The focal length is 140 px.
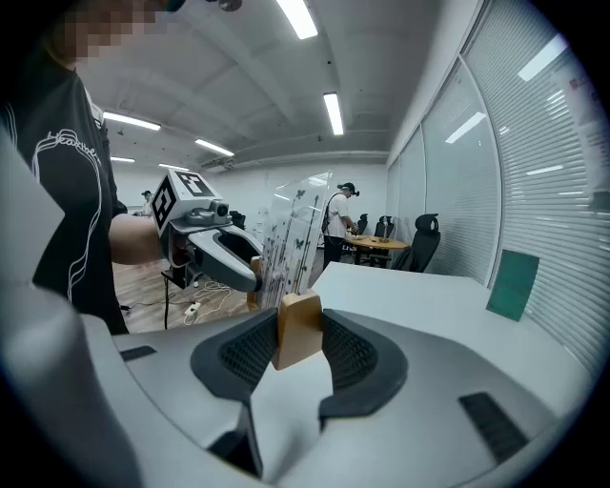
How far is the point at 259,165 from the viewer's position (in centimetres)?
472.6

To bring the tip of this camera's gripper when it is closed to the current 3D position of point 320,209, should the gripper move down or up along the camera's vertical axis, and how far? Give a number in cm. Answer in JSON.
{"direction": "up", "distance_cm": 7.4}

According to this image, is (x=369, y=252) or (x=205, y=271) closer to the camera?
(x=205, y=271)

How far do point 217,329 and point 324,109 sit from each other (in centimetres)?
419.7

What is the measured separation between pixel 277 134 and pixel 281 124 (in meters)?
0.502

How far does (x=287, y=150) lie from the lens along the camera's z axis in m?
3.974

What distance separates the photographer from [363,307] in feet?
1.563

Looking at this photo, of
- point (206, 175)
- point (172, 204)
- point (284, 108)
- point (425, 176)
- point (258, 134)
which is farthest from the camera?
point (206, 175)

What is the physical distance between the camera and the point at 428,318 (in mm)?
368

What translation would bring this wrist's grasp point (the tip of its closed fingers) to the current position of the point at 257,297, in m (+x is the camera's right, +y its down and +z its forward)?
(-0.041, 0.007, 0.035)

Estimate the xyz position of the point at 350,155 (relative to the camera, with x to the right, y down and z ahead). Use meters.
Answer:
(1.281, -2.338, 3.514)

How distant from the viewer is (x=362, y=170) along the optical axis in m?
3.729

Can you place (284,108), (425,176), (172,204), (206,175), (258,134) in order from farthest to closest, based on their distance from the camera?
(206,175), (258,134), (284,108), (425,176), (172,204)

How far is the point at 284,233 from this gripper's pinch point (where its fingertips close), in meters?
0.059

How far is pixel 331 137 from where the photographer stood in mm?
3530

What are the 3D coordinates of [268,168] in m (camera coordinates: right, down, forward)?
(-1.234, -2.546, 4.649)

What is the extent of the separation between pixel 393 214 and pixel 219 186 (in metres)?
6.323

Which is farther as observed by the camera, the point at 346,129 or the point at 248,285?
the point at 346,129

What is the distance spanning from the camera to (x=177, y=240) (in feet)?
0.457

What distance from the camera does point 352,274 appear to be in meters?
0.780

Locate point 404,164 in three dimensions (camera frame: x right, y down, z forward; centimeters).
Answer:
(184.6, -140.0, 212.9)

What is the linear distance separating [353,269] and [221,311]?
1540mm

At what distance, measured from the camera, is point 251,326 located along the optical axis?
0.254 feet

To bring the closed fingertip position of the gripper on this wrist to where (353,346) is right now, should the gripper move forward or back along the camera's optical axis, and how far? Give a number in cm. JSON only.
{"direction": "back", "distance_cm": 3.8}

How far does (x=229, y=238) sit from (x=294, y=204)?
0.457 ft

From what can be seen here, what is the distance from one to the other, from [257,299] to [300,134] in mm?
4709

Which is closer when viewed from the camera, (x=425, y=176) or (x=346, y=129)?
(x=425, y=176)
